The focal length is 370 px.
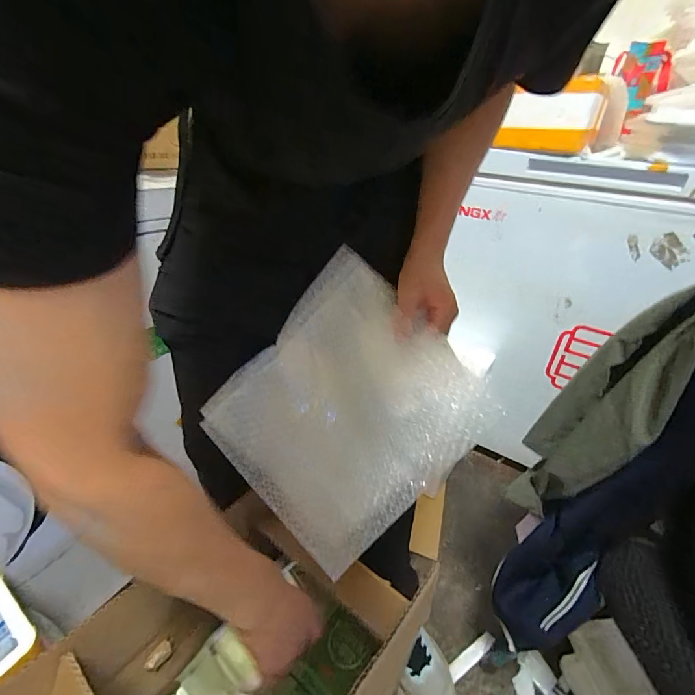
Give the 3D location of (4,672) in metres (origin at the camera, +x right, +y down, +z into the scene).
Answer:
(-0.375, 0.355, 0.410)

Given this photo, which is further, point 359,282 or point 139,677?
point 139,677

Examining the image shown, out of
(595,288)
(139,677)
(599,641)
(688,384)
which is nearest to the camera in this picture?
(688,384)

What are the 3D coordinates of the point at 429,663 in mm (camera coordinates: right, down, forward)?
(148, 568, 673)

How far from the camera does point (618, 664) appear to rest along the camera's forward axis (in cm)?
67.7

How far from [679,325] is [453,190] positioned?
27.1cm

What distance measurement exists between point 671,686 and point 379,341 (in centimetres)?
48.0

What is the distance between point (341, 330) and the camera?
1.532ft

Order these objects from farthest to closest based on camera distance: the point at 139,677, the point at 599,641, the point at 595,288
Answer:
the point at 595,288 → the point at 599,641 → the point at 139,677

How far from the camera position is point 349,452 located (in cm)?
46.4

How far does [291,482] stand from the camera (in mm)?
464

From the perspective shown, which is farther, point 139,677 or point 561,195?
point 561,195

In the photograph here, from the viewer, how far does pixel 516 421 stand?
0.976 meters

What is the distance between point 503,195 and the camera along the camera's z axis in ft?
2.840

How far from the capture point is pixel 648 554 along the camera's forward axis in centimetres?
44.1

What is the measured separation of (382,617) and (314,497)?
250 mm

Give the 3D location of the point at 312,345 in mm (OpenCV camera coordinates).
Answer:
(-45, -3, 478)

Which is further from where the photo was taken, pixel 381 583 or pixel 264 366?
pixel 381 583

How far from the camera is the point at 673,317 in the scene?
15.68 inches

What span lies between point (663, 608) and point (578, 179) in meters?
0.753

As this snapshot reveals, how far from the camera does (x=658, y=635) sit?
41.4 centimetres

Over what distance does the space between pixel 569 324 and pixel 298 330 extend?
0.715 m

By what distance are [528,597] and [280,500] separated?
0.400m
